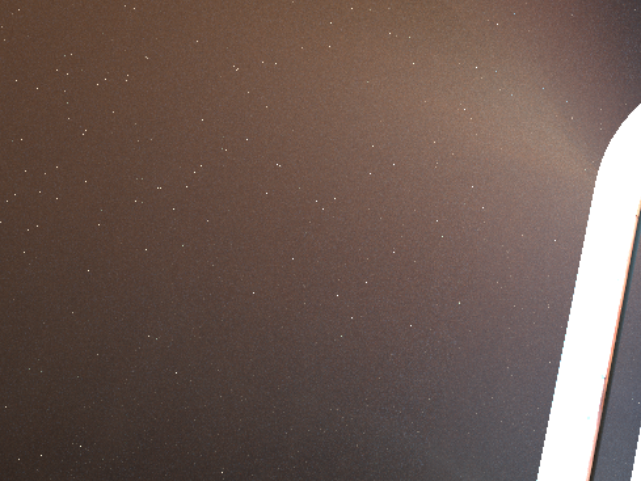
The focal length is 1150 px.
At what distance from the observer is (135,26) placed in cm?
161

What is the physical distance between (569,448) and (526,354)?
208 cm

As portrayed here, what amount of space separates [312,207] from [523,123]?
1524 millimetres

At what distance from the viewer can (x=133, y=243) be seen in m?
1.73

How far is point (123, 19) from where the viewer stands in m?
1.58

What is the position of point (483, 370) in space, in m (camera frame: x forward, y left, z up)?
(3.73, -0.51, -0.40)

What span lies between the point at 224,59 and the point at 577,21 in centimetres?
208

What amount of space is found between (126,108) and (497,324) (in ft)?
7.75

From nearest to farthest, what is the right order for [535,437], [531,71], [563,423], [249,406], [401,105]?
[249,406], [401,105], [531,71], [535,437], [563,423]

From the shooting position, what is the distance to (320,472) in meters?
2.62

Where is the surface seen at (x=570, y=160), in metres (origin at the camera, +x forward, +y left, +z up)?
(4.35, -0.94, 0.30)

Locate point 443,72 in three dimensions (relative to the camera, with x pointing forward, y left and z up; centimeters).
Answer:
(285, -31, 42)

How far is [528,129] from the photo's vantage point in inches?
146

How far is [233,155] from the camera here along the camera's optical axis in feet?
6.42

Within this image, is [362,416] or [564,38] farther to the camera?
[564,38]

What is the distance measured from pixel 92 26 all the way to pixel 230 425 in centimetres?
90

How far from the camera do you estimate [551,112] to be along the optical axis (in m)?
3.92

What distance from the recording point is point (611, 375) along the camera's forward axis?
6213mm

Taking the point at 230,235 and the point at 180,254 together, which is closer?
the point at 180,254

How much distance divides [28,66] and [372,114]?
1168 mm

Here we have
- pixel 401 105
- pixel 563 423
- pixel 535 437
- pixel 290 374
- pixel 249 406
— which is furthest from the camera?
pixel 563 423

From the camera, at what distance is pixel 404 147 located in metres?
2.70

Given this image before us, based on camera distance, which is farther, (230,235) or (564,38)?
(564,38)
